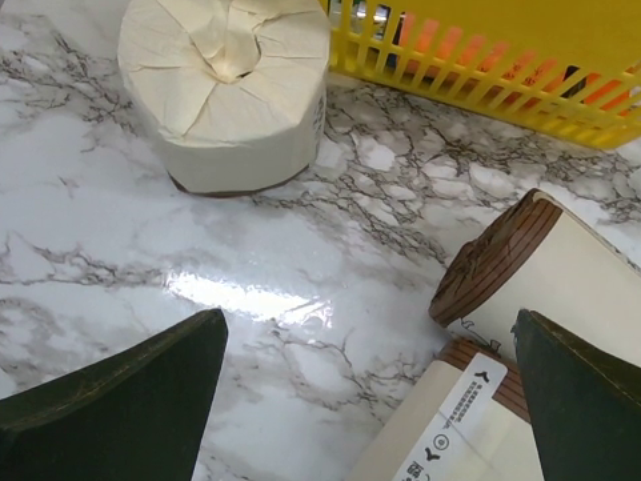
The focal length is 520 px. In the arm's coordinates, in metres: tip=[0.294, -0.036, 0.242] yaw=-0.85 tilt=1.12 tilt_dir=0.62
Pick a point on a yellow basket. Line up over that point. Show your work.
Yellow basket: at (565, 37)
Spot straight below the gripper: (317, 358)
Error right in the image ≈ 0.125 m
Error up in the image ≈ 0.172 m
Image right, in the arm's axes = (cos(yaw), sin(yaw)) = (cos(-0.85), sin(-0.85)) = (0.660, -0.751)
Image up, in the arm's axes = (-sin(yaw), cos(yaw)) = (0.751, 0.660)
Move = error right · image right + error up · image up = 0.125 · (0.660, -0.751) + 0.172 · (0.751, 0.660) = (0.212, 0.020) m
Goal = tip + move = (0.294, -0.036) + (0.212, 0.020) = (0.506, -0.016) m
Length of the move = √(0.212² + 0.020²) = 0.213 m
Already lined up (within 0.02 m)? 0.213 ≥ 0.02, so no
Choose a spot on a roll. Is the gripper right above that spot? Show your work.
Roll: at (224, 48)
Spot straight below the gripper: (317, 358)
Error right in the image ≈ -0.063 m
Error up in the image ≈ 0.165 m
Image right, in the arm's axes = (cos(yaw), sin(yaw)) = (cos(-0.85), sin(-0.85)) = (0.660, -0.751)
Image up, in the arm's axes = (-sin(yaw), cos(yaw)) = (0.751, 0.660)
Move = error right · image right + error up · image up = -0.063 · (0.660, -0.751) + 0.165 · (0.751, 0.660) = (0.082, 0.156) m
Goal = tip + move = (0.294, -0.036) + (0.082, 0.156) = (0.376, 0.120) m
Length of the move = √(0.082² + 0.156²) = 0.176 m
Lined up (within 0.02 m)? 0.176 ≥ 0.02, so no
